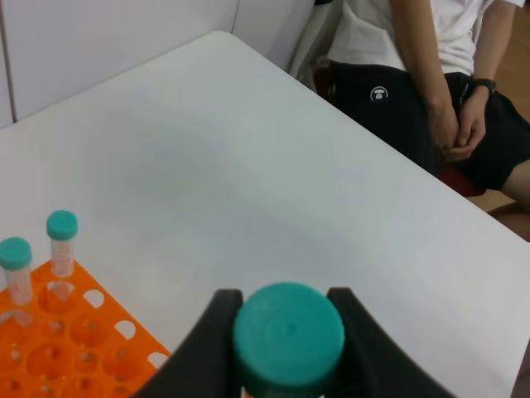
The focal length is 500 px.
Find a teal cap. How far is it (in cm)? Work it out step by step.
Pixel: (287, 327)
Opposite edges: (233, 340), (344, 340)
Span in the image = 344 - 233 = 111 px
Physical span ≈ 2.1 cm
Distance = focal length · physical span / span in the image = 500 · 2.1 / 111 = 9.5 cm
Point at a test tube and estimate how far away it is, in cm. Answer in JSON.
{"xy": [15, 250], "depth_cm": 31.5}
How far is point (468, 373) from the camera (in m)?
0.476
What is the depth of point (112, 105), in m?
0.551
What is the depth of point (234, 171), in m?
0.546
